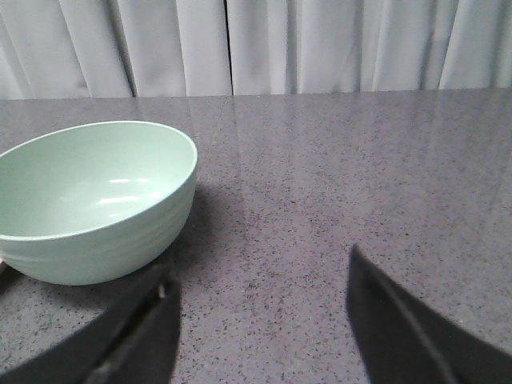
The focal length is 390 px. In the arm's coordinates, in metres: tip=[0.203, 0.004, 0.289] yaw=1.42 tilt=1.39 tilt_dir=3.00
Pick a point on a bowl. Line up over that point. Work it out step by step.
Bowl: at (97, 195)
Where the gripper would land: below the image
Error right in the image ~ -0.191 m
Error up in the image ~ 0.291 m
Image right, in the arm's axes = (cos(yaw), sin(yaw)) = (cos(1.42), sin(1.42)) = (0.150, 0.989)
Image up, in the arm's axes = (-sin(yaw), cos(yaw)) = (-0.989, 0.150)
Move = error right * image right + error up * image up = -0.191 * (0.150, 0.989) + 0.291 * (-0.989, 0.150) = (-0.316, -0.145) m
New position = tip + move = (0.203, 0.004) + (-0.316, -0.145) = (-0.113, -0.141) m
Distance to move = sqrt((-0.316)**2 + (-0.145)**2) = 0.348 m
Lined up to begin with (within 0.02 m)? 0.348 >= 0.02, so no
